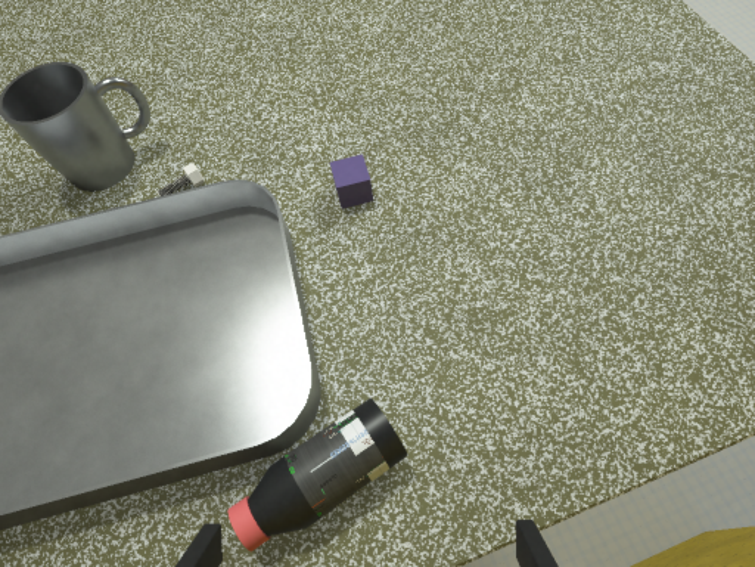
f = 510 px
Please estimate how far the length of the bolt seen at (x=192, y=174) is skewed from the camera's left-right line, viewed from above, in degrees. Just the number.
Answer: 37
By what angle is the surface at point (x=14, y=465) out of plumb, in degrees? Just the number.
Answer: 90
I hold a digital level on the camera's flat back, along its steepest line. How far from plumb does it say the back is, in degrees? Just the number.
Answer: 61
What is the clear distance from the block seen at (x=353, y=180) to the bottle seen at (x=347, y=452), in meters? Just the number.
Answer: 0.187
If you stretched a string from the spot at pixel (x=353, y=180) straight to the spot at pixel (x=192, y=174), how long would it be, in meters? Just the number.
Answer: 0.158
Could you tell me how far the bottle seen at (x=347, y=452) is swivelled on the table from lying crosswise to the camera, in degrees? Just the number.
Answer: 34
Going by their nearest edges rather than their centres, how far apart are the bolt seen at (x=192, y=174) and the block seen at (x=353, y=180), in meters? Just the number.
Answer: 0.126
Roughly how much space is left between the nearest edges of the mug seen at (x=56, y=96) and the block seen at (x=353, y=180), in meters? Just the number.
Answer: 0.192
